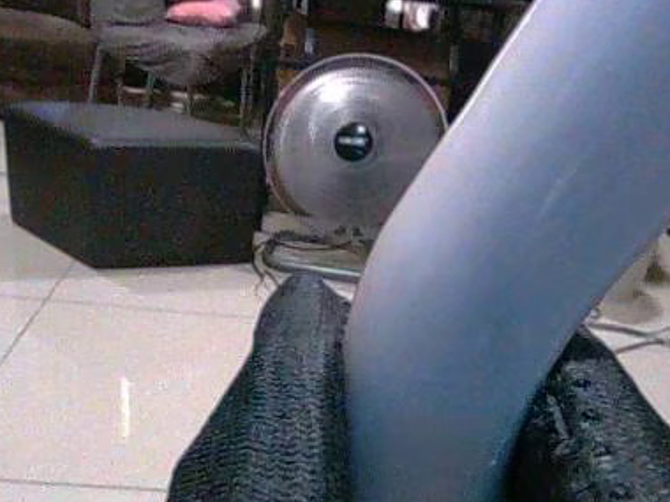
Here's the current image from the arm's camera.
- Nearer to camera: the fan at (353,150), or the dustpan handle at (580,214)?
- the dustpan handle
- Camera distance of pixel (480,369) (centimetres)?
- 6.7 centimeters
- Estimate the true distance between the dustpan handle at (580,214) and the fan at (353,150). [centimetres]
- 151.6 centimeters
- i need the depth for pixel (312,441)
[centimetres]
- 6.3 centimeters
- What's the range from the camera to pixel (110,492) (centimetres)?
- 94.4 centimeters
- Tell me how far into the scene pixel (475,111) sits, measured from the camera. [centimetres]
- 7.1 centimeters
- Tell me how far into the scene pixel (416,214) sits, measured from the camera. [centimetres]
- 7.2 centimeters
